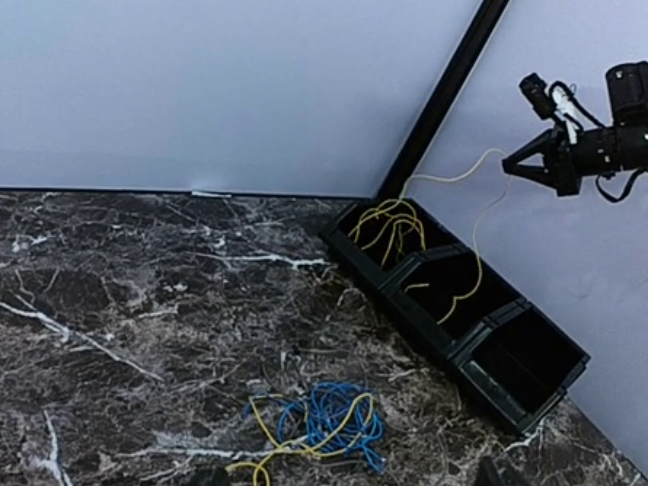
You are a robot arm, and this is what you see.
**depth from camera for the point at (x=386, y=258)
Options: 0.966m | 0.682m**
0.682m

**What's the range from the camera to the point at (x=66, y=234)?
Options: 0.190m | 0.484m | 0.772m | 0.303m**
0.484m

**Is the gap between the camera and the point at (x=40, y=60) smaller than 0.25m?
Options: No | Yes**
No

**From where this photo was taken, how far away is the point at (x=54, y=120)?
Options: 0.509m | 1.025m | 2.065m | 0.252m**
0.509m

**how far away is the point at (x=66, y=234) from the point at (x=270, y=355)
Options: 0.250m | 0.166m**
0.250m

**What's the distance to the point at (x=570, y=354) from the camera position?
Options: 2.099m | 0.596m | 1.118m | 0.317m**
0.596m

